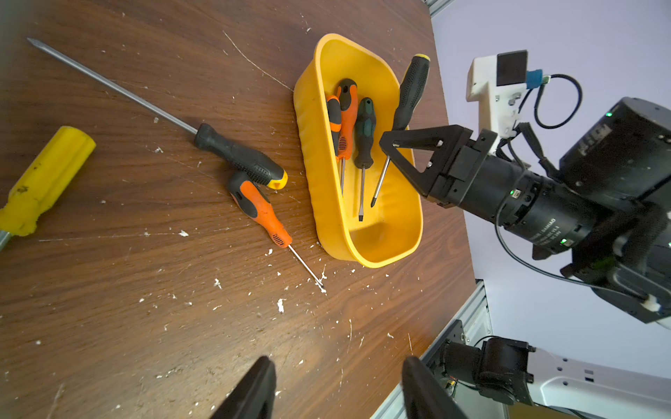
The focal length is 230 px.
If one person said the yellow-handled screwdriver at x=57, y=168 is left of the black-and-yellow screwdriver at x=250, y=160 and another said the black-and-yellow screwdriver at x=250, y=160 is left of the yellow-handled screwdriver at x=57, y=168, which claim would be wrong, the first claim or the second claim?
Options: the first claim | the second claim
the second claim
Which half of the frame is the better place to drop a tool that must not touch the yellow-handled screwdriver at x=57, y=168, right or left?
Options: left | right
right
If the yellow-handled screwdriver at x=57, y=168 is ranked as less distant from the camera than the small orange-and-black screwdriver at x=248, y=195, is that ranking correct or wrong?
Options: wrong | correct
correct
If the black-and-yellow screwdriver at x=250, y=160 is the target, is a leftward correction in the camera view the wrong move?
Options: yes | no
no
